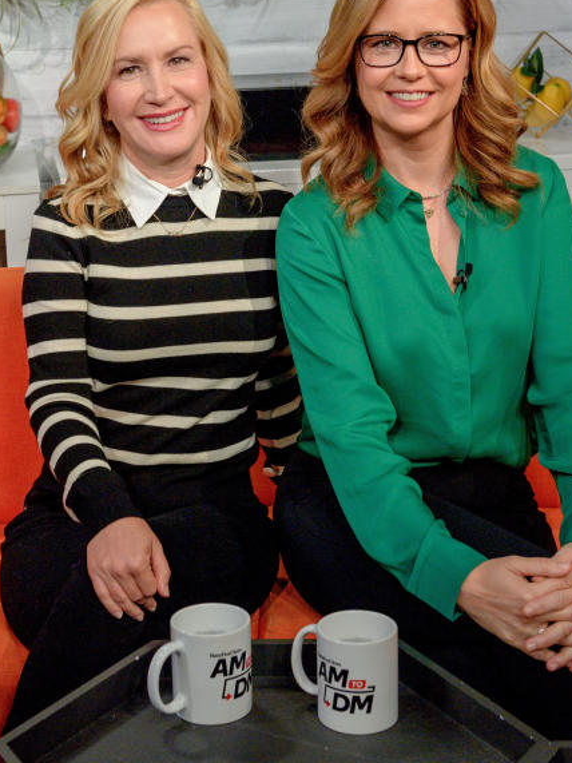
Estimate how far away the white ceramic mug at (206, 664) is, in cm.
141.5
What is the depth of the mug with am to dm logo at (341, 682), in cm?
140.5
